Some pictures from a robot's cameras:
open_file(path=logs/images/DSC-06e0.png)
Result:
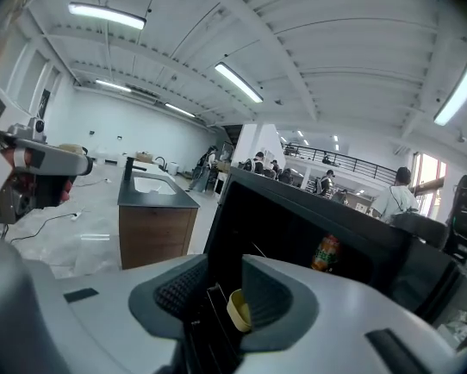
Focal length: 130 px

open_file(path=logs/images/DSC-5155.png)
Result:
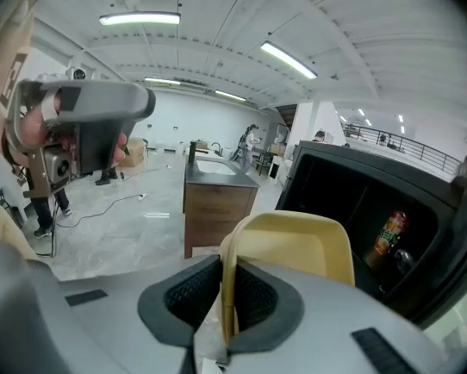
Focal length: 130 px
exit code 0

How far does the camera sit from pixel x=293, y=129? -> 3.83 m.
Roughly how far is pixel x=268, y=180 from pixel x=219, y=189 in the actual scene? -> 3.45 m.
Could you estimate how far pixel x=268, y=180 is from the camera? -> 4.03 m.
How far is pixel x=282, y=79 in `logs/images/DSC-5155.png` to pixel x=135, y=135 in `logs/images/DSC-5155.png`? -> 5.77 m.
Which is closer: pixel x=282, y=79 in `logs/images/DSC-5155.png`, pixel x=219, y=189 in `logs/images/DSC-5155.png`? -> Pixel x=219, y=189 in `logs/images/DSC-5155.png`.
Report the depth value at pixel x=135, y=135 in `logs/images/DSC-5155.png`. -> 4.50 m.
